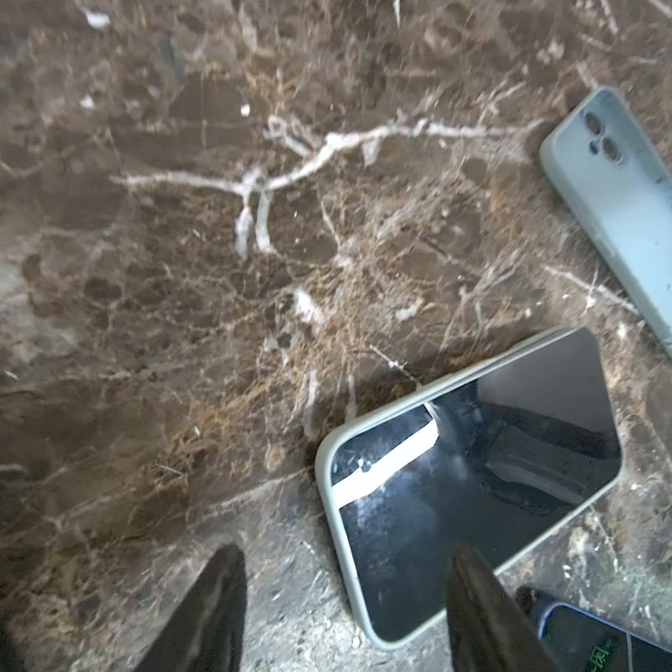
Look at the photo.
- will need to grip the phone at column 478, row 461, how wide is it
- Somewhere near 7.7 centimeters.
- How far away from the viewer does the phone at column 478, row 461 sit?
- About 17.7 centimeters from the camera.
